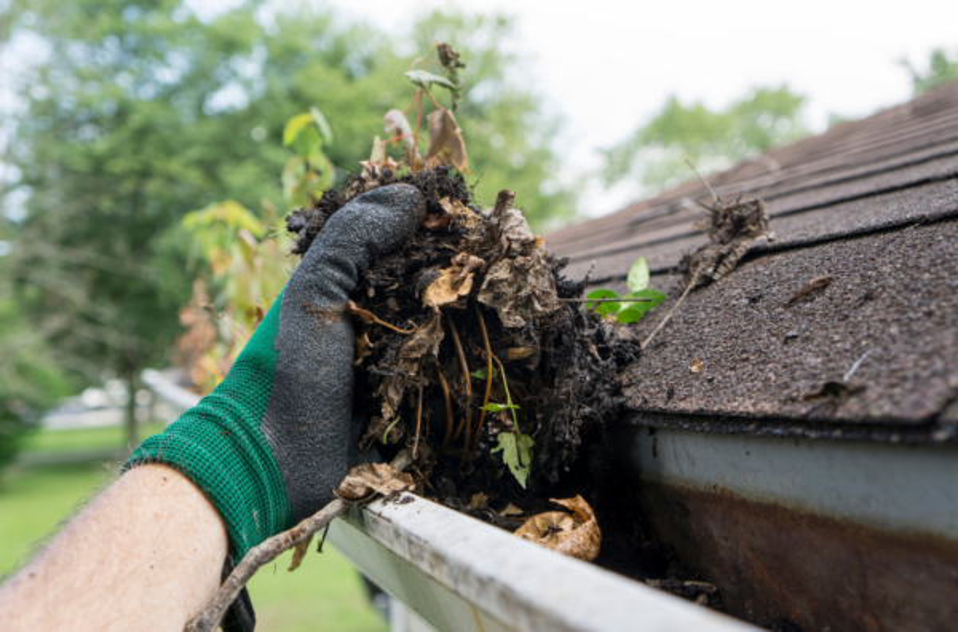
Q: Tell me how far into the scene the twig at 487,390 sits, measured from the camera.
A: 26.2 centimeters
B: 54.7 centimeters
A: A: 26.2 centimeters
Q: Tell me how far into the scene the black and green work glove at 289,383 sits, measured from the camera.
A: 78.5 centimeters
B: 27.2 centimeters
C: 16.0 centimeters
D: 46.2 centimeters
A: B: 27.2 centimeters
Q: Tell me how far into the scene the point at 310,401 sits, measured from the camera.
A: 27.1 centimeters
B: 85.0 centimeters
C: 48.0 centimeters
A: A: 27.1 centimeters
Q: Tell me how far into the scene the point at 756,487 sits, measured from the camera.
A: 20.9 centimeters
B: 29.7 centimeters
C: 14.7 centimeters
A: A: 20.9 centimeters
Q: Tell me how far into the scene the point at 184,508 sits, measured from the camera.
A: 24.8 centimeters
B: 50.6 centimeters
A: A: 24.8 centimeters
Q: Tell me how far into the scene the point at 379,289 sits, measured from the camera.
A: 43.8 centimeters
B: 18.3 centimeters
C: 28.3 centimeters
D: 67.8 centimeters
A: C: 28.3 centimeters
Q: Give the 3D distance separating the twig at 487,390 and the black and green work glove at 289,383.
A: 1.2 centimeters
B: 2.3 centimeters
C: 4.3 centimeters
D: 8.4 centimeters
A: D: 8.4 centimeters
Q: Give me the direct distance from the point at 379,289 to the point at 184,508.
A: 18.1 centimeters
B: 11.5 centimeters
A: B: 11.5 centimeters
